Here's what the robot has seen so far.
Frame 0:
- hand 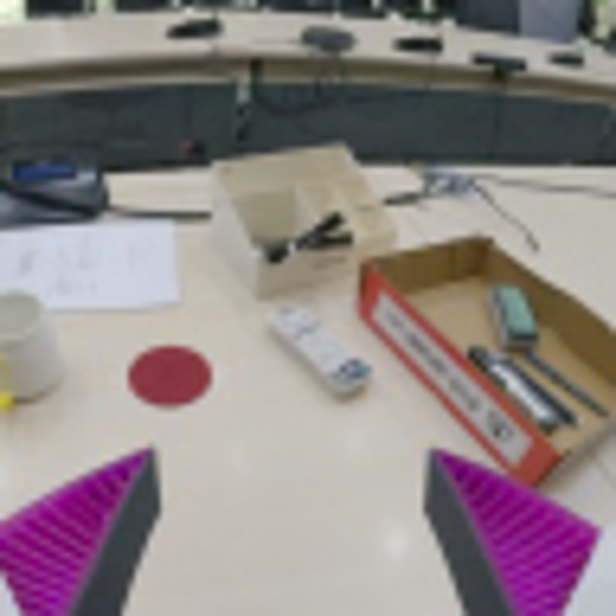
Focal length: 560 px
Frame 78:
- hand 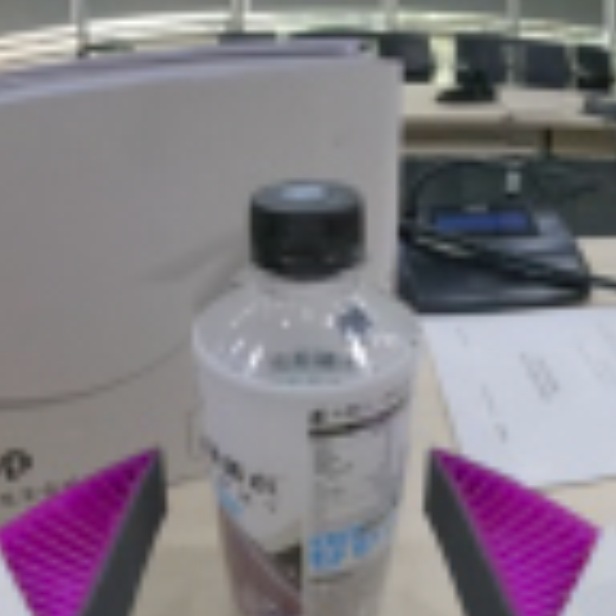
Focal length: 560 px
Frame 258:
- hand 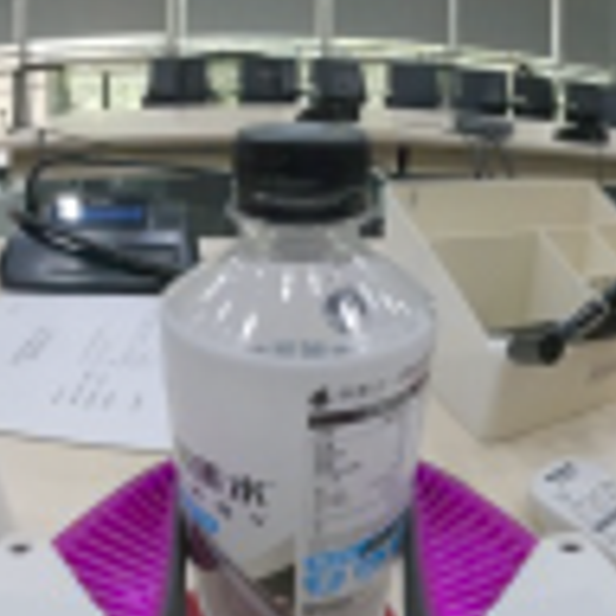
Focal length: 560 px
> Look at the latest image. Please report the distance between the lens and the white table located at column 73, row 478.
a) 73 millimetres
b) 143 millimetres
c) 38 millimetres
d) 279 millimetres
d
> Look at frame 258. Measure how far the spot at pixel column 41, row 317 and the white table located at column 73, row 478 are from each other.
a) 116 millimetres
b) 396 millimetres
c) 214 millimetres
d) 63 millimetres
c
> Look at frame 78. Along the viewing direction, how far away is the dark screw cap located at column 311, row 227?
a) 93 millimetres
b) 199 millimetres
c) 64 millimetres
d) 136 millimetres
d
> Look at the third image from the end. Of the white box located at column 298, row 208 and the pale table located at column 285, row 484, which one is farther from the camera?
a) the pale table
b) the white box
b
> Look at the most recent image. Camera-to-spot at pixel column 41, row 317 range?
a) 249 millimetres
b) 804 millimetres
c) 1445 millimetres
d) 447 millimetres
d
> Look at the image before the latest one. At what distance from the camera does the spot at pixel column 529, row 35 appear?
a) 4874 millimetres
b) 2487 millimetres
a
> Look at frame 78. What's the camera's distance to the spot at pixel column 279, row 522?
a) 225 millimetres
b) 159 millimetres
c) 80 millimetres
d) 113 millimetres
b
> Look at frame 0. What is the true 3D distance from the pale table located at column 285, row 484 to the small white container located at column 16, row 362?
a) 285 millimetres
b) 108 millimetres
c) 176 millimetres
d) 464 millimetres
a
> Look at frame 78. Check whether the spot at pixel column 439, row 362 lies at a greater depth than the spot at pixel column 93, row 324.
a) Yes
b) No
a
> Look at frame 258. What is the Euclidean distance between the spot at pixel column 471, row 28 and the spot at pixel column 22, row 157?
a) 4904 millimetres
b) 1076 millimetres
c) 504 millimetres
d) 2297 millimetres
a
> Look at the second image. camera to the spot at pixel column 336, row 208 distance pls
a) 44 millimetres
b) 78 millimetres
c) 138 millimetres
c
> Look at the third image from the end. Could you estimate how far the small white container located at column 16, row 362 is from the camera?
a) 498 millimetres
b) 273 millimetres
a
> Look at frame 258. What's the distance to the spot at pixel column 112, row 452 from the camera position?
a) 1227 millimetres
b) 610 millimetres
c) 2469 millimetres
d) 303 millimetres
d
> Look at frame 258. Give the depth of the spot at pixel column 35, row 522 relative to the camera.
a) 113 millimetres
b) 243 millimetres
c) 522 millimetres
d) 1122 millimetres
b
